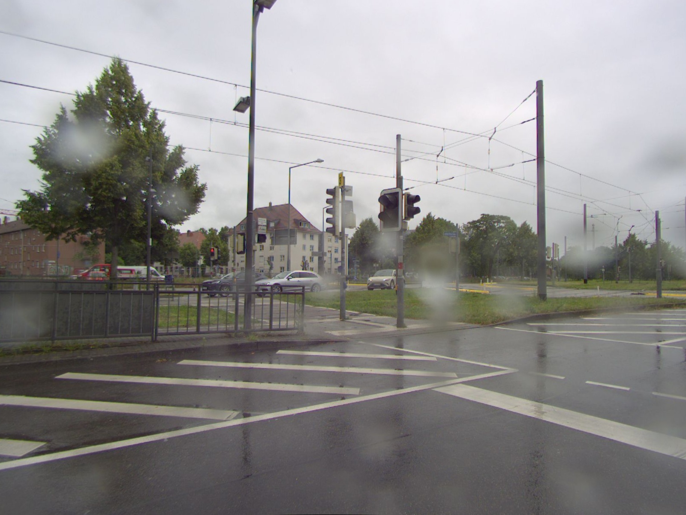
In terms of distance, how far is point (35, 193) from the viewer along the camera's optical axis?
25.4m

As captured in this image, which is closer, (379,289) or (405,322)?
(405,322)

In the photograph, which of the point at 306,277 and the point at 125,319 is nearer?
the point at 125,319

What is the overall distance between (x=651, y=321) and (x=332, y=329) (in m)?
8.12

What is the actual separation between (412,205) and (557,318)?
4843 millimetres

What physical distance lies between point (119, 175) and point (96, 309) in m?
23.5

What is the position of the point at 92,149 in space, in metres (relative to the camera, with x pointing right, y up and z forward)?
(-14.40, 5.99, 23.89)

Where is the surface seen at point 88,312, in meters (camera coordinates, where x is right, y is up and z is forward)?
(-3.97, -0.83, 6.46)

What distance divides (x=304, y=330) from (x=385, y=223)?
3.20 meters

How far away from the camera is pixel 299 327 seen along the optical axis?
28.1ft

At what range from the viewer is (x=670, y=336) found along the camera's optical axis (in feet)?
28.7

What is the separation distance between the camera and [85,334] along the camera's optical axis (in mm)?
6401

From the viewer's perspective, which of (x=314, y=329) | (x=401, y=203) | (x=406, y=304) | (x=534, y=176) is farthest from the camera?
(x=534, y=176)

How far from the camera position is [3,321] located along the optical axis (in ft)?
19.3

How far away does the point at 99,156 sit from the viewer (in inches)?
925

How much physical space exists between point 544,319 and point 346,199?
6.25 m

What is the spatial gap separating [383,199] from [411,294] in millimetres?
12428

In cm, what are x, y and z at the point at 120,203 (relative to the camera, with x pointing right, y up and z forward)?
(-1511, 355, 2827)

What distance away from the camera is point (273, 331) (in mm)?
8376

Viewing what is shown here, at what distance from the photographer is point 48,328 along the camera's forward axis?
6183mm

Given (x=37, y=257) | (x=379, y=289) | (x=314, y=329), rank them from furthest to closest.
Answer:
(x=37, y=257)
(x=379, y=289)
(x=314, y=329)

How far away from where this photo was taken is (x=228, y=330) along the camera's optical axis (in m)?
7.67

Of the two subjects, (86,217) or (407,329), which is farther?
(86,217)
